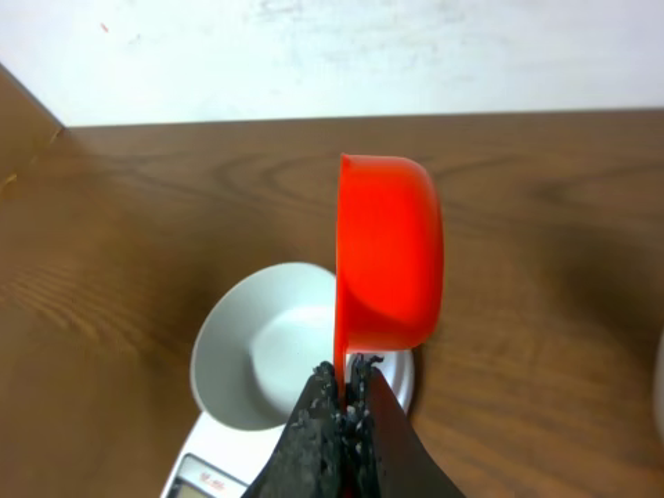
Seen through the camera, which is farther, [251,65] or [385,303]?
[251,65]

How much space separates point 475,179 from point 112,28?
1.726ft

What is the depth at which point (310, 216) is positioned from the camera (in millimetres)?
479

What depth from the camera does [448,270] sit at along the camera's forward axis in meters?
0.38

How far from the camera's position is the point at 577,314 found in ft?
1.04

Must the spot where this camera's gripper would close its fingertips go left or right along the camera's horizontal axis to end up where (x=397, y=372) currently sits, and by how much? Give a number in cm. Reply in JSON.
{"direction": "right", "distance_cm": 4.5}

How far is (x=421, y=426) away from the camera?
31.1 centimetres

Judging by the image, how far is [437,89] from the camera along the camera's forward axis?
18.58 inches

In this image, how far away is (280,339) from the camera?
348 mm

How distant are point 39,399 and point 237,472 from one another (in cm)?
28.4

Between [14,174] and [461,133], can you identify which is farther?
[14,174]

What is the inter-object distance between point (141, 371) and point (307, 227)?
0.711ft

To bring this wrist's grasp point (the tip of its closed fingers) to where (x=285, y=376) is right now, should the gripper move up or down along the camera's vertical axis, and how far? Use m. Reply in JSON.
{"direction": "down", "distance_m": 0.059}

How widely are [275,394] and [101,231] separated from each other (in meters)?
0.43

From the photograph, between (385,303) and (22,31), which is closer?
(385,303)

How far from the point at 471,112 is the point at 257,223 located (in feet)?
0.86

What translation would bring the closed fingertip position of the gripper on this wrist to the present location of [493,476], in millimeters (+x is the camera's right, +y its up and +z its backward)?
(100, -107, -182)

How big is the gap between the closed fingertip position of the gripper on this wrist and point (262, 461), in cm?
25.1

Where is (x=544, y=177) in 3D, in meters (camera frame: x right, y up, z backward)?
(0.189, 0.063, -0.396)

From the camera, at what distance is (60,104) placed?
2.773 feet

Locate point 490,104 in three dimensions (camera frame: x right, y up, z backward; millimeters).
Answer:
(164, 150, -462)

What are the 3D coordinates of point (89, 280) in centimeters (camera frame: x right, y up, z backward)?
(-30.4, -3.9, -56.1)

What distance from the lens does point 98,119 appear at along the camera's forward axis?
32.69 inches

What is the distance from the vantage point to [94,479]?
0.38m

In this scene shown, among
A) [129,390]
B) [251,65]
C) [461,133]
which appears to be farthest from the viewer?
[251,65]

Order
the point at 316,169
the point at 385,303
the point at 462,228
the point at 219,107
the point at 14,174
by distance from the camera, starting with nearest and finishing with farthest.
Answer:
1. the point at 385,303
2. the point at 462,228
3. the point at 316,169
4. the point at 219,107
5. the point at 14,174

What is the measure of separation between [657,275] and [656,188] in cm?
8.2
